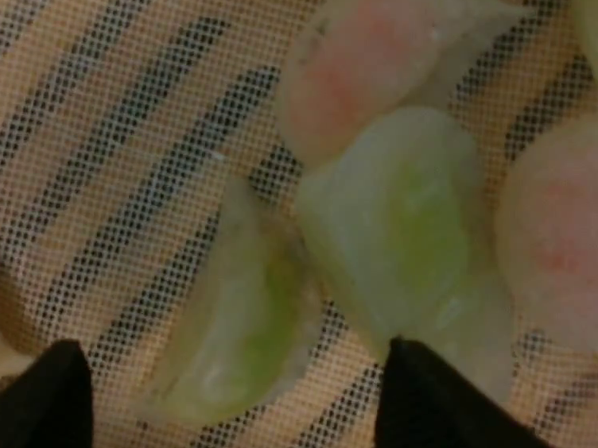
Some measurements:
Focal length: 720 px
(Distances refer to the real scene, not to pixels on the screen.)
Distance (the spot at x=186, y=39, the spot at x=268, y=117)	0.8 in
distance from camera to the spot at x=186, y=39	5.2 in
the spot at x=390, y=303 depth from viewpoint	4.9 in
